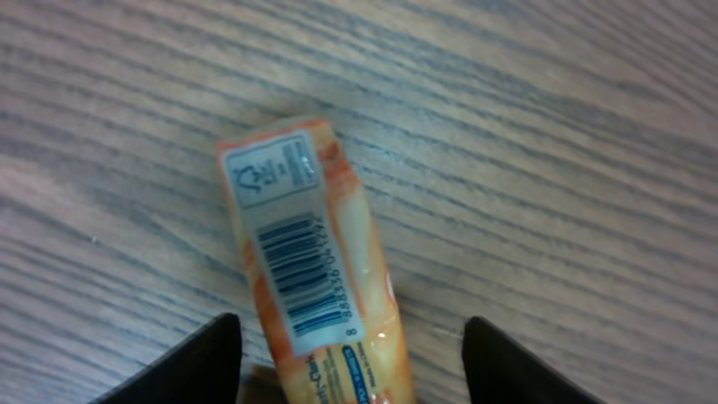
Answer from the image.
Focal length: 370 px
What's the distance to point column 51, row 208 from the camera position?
11.1 cm
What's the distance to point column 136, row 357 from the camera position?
11.7 cm
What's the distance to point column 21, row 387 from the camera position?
11.3 cm
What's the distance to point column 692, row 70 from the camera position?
14.2 cm
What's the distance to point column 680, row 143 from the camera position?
14.4 cm
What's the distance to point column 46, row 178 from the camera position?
11.0 cm
